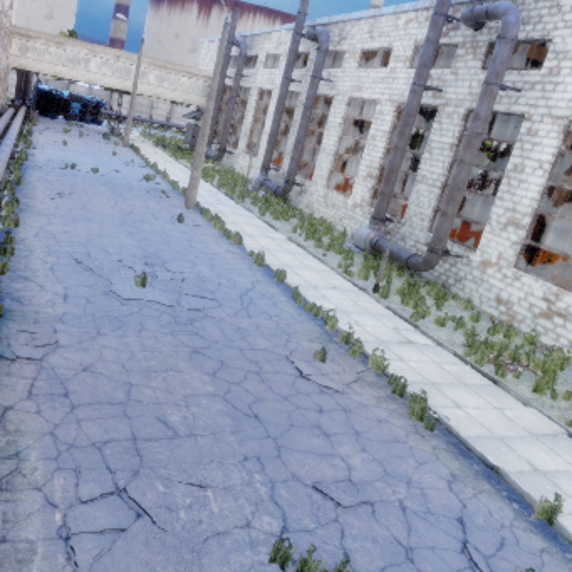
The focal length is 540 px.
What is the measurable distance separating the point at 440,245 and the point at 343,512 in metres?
15.1

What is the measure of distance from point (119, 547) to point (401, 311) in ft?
44.0

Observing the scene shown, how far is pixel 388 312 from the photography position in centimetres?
1766

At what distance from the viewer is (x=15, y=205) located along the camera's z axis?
18.0 metres

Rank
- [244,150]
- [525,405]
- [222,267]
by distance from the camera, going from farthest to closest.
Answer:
[244,150] > [222,267] > [525,405]

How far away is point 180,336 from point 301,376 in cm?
277

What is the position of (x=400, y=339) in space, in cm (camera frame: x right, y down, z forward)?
(296, 141, 1545)

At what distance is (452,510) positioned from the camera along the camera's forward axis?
8.89 meters

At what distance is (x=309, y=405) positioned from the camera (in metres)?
10.7

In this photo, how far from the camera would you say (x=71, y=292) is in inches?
492

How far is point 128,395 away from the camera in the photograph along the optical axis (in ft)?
30.0

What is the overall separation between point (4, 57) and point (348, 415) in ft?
136

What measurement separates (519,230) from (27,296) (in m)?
16.2

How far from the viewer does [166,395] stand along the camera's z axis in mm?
9518

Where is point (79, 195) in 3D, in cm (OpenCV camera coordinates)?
(-922, -404, 2254)

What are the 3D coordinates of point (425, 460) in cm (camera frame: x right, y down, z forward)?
(230, 298, 1003)

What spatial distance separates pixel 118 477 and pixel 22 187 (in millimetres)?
18220

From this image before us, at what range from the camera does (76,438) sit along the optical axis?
7.69 metres

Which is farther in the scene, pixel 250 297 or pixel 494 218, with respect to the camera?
pixel 494 218

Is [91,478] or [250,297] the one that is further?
[250,297]

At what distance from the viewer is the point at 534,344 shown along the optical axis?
1822 centimetres

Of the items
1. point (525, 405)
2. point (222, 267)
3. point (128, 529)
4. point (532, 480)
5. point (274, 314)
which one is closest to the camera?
point (128, 529)
